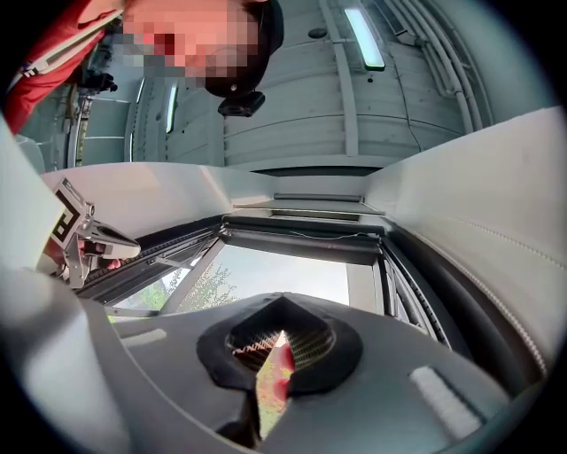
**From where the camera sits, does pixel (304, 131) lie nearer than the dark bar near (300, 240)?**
No.

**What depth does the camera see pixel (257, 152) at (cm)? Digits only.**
155.7

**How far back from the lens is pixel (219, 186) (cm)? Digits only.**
61.5

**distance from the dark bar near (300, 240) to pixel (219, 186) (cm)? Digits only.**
46.8

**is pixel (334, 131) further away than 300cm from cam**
No.

